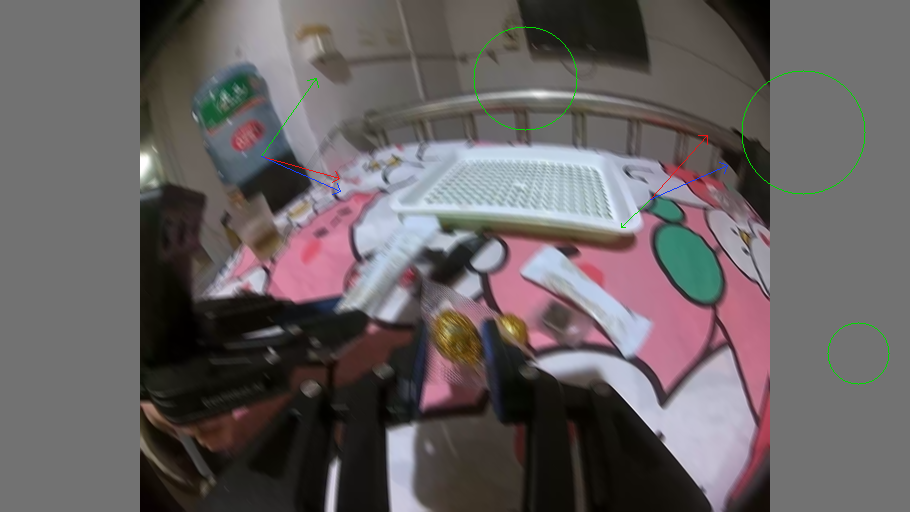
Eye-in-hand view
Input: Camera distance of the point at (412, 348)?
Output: 4 in
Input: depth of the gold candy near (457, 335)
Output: 4 in
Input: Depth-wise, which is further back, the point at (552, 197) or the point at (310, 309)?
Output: the point at (552, 197)
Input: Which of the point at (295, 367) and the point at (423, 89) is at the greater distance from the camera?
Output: the point at (423, 89)
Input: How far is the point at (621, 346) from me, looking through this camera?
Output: 6 in
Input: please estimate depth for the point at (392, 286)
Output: 6 in
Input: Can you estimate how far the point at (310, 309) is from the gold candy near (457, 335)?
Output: 4 in
